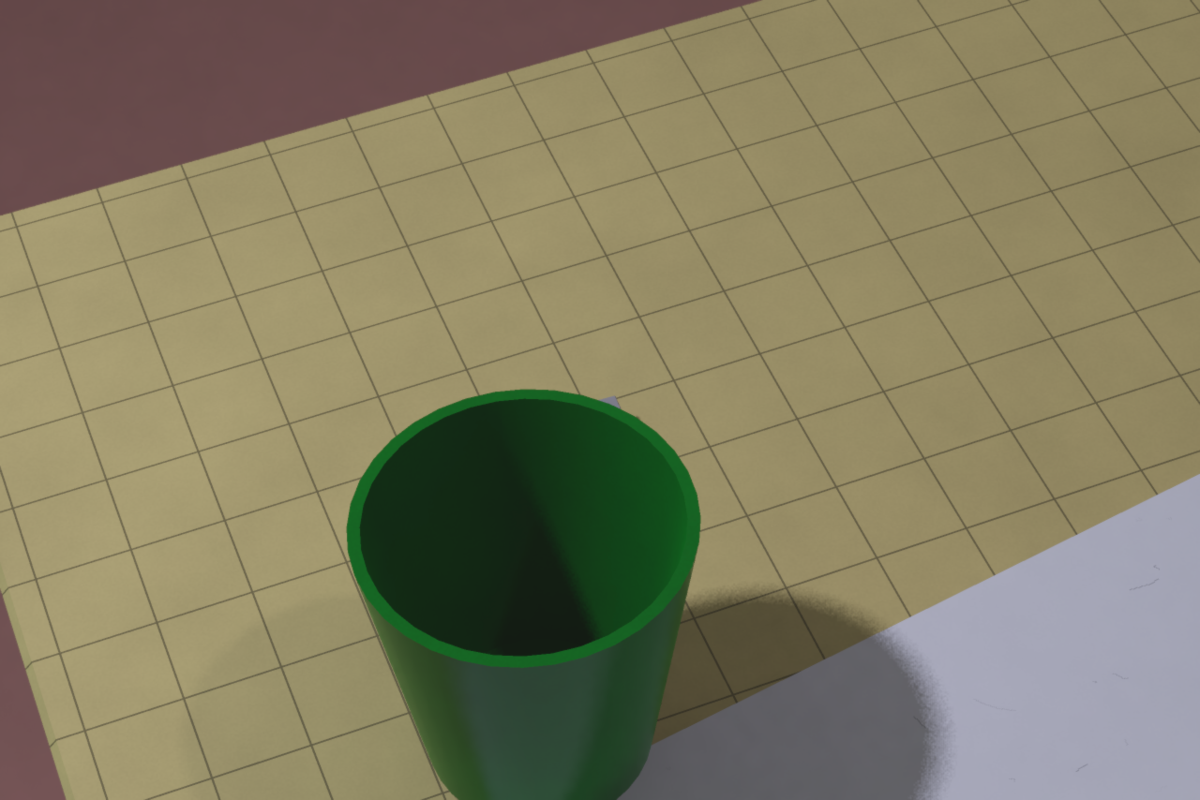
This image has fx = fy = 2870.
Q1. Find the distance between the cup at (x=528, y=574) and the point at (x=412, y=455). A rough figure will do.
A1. 56 mm

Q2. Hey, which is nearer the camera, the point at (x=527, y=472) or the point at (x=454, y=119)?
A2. the point at (x=527, y=472)

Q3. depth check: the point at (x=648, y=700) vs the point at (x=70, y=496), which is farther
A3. the point at (x=70, y=496)

